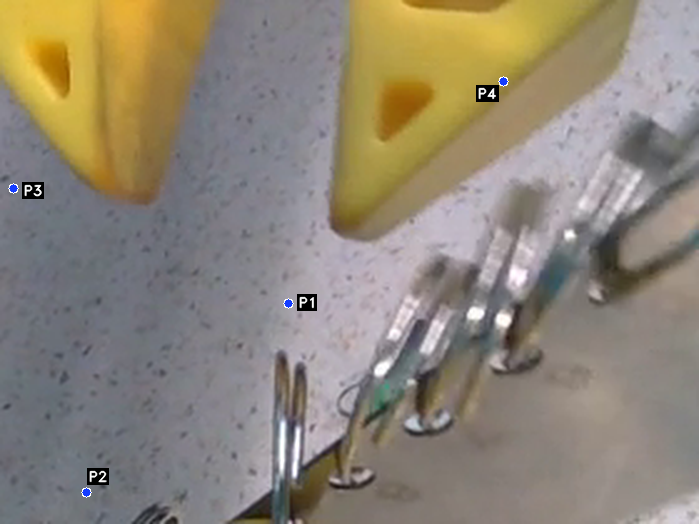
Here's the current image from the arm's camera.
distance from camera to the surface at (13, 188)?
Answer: 38.6 cm
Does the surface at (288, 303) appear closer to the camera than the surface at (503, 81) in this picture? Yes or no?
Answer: no
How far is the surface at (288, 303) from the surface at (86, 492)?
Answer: 8.9 cm
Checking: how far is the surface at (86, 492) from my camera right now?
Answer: 29.4 cm
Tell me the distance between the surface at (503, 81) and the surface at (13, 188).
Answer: 33.6 cm
